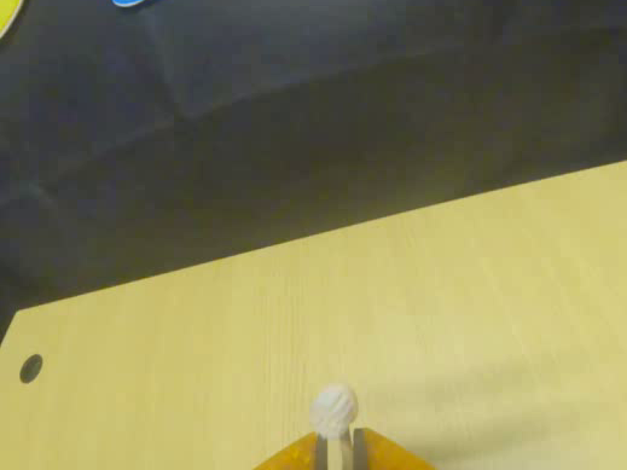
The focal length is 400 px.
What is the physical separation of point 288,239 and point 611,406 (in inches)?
16.42

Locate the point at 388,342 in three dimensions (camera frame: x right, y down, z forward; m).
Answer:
(0.064, 0.102, 0.323)

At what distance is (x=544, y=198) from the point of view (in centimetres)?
40.2

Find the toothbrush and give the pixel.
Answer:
[335,411]

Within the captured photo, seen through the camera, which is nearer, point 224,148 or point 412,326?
point 412,326

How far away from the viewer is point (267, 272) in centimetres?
44.3

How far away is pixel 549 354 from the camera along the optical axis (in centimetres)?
25.9

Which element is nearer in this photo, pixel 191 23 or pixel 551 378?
pixel 551 378

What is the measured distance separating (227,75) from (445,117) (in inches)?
9.38

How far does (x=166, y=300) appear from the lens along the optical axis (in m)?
0.45

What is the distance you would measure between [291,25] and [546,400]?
1.444ft

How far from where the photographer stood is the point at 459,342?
0.980ft

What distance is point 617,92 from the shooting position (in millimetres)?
365

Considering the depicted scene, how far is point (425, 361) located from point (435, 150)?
266 millimetres

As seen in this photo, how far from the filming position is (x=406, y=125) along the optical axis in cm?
41.5

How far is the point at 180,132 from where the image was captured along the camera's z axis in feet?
1.44

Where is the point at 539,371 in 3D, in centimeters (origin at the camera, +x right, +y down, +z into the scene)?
(17.3, 11.2, 25.1)

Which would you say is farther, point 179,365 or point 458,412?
point 179,365
